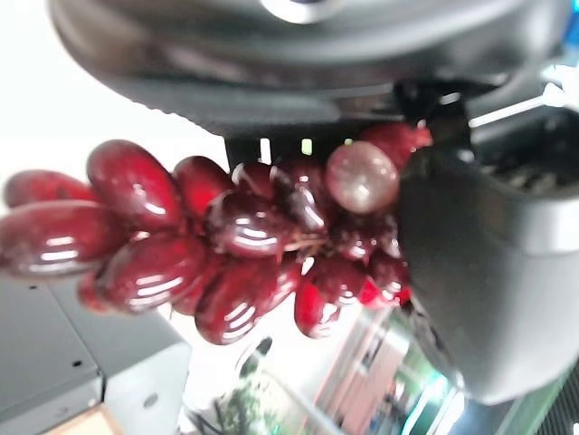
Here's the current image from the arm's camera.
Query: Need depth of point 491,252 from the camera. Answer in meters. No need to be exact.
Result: 0.05
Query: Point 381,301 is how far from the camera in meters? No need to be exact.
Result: 0.10
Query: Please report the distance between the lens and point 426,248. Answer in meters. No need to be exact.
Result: 0.07
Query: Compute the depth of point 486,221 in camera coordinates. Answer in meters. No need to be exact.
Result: 0.05
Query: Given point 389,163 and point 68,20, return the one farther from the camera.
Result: point 389,163
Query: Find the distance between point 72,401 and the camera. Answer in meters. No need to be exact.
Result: 0.34
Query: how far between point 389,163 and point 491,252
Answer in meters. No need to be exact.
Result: 0.03
